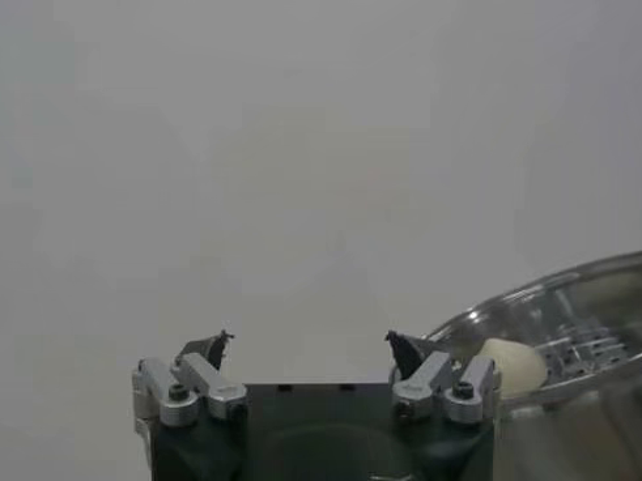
- distance from camera to the steamer at <624, 315>, in inches?
= 18.0
- depth of the point at <239, 241>
(Unit: inches)
= 25.9
- The point at <307, 115> is how far from the camera, in inches?
= 27.7
- For the point at <510, 420> and the point at <517, 269>, whose distance to the camera is larger?
= point at <517, 269>
- Need depth of the point at <443, 154> from the camera. (Unit: inches)
= 29.6
- Where along the depth axis is the point at <192, 90>, counting from the camera, in inches?
= 26.2
- Say whether the point at <310, 171> is located less than 16 inches from the camera that shot this. Write 1 for yes and 0 for no.
= 0
